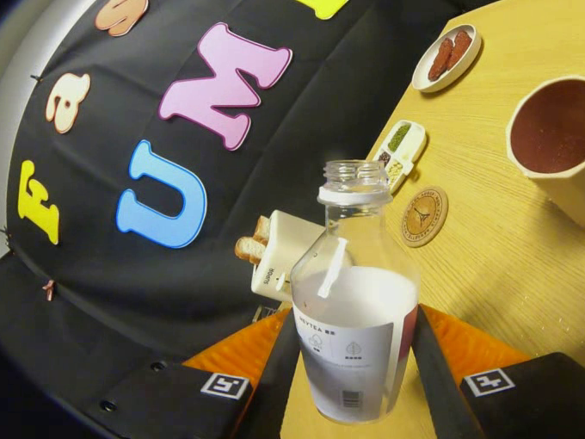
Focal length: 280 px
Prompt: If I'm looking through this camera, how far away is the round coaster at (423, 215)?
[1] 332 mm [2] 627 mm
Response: 1

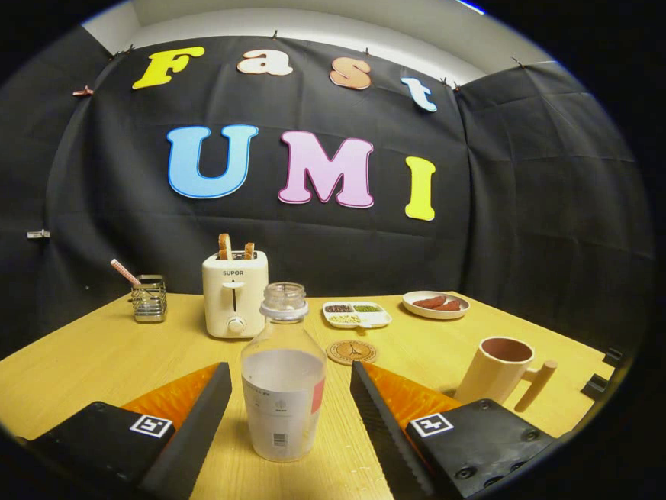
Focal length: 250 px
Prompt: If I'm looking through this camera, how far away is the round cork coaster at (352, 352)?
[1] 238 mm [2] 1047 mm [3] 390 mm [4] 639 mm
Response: 3

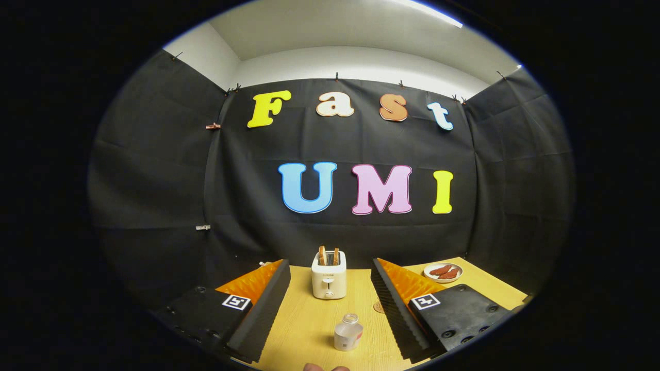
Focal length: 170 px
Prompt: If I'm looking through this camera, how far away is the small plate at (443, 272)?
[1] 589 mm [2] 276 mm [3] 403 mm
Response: 1

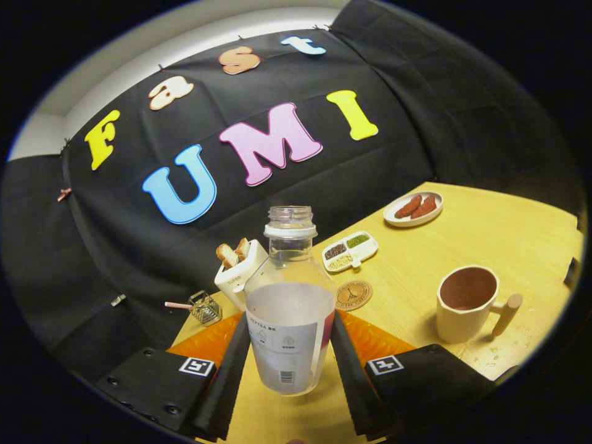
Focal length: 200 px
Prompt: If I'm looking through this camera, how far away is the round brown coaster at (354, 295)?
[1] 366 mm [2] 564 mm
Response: 1

